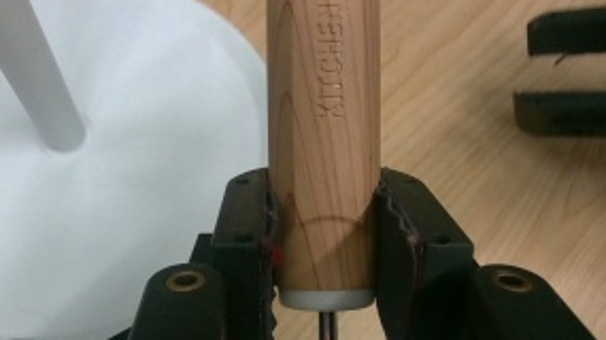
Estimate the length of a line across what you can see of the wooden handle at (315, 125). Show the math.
Physical size ≈ 2.4 cm
Edges: (268, 125), (377, 125)
Apparent size = 377 − 268 = 109 px
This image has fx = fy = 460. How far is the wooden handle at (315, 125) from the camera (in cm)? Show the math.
Distance = focal length × physical size ÷ apparent size = 460 × 2.4 ÷ 109 = 10.1 cm
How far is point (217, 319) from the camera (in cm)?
6.4
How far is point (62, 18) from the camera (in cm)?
24.1
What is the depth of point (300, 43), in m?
0.098
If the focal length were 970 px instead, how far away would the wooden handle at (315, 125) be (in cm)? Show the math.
Distance = focal length × physical size ÷ apparent size = 970 × 2.4 ÷ 109 = 21.4 cm
